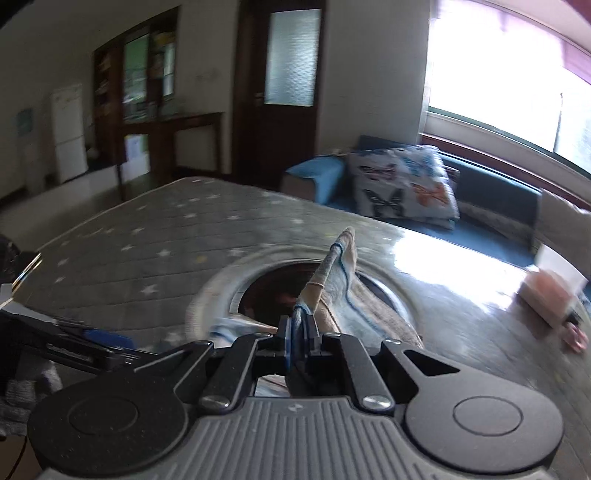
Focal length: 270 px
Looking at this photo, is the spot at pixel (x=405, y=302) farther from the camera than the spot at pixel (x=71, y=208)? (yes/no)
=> no
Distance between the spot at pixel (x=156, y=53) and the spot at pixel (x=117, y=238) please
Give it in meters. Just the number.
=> 3.38
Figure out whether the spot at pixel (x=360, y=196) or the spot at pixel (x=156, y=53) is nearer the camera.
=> spot at pixel (x=360, y=196)
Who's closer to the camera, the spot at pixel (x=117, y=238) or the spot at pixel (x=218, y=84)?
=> spot at pixel (x=117, y=238)
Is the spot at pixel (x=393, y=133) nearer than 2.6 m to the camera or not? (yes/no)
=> yes
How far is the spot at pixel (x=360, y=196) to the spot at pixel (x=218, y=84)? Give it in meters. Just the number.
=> 1.81
